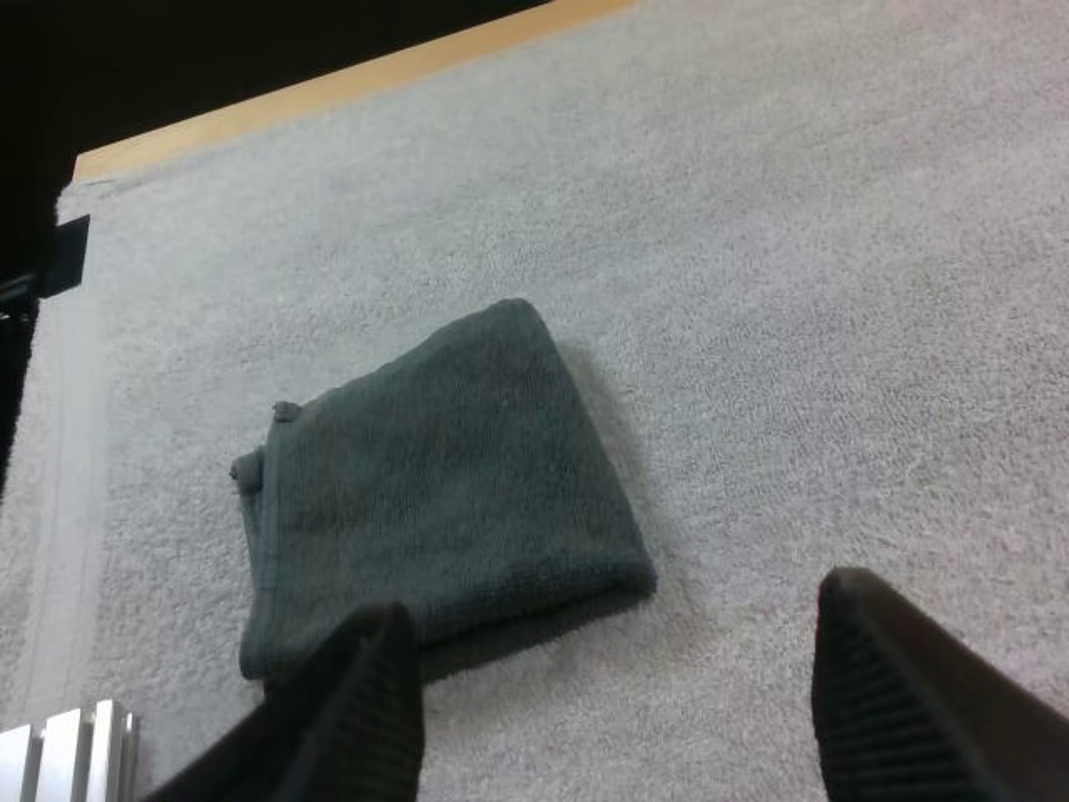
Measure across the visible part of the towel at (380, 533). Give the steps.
Actual size ≈ 15.4 cm
Edge pixels: (253, 589), (597, 439)
Apparent size = √((597 − 253)² + (589 − 439)²) = 375 px
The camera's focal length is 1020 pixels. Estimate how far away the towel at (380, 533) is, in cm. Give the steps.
Distance from the camera = focal length × actual size ÷ apparent size = 1020 × 15.4 ÷ 375 = 41.9 cm
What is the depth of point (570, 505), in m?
0.40
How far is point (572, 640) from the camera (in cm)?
38.7
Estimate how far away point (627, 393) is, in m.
0.47
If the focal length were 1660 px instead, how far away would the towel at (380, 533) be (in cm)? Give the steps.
Distance from the camera = focal length × actual size ÷ apparent size = 1660 × 15.4 ÷ 375 = 68.2 cm
